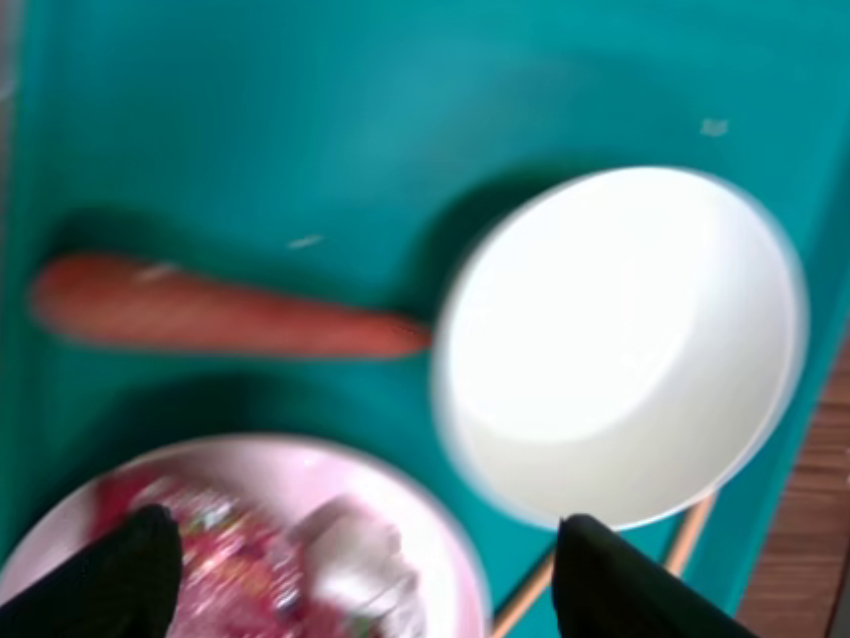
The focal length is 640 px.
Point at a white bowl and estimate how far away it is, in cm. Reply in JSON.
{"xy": [625, 319], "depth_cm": 23.9}
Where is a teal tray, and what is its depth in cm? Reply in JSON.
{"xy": [273, 99], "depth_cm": 20.9}
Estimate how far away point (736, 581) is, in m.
0.274
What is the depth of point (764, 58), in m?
0.227
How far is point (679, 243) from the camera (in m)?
0.230
